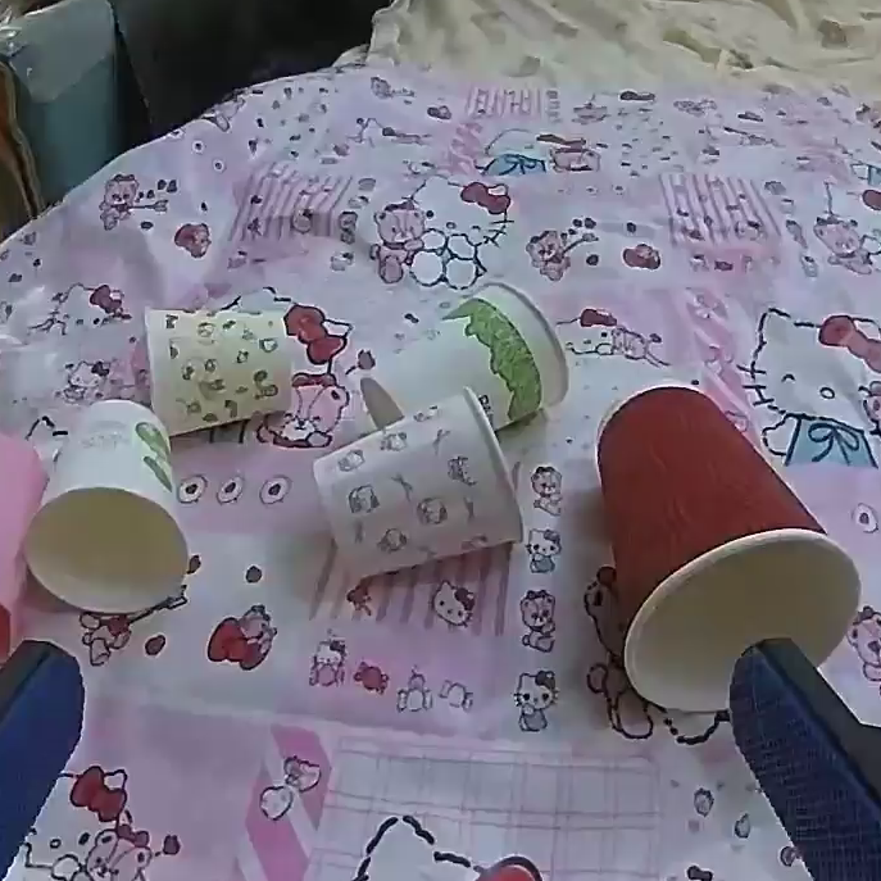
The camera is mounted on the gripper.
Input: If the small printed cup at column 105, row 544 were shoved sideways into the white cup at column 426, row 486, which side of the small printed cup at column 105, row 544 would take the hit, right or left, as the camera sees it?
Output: Right
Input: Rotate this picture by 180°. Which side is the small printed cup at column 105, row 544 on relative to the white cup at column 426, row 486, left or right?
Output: Right
